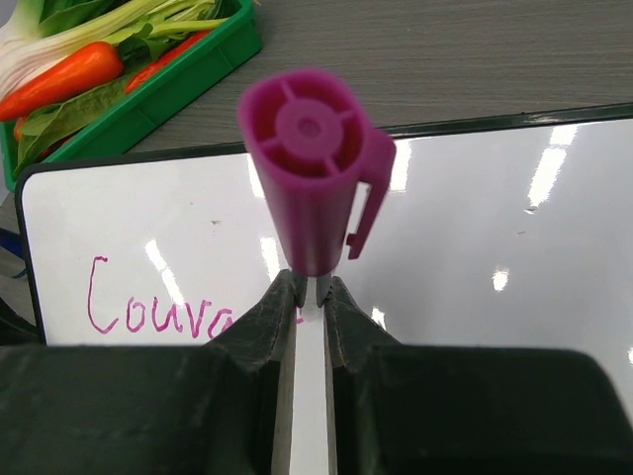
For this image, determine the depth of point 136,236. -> 225mm
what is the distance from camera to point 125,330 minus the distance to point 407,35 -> -181mm
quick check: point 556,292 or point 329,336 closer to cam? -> Point 329,336
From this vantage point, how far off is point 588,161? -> 143mm
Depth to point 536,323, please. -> 158mm
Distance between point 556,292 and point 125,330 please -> 236mm
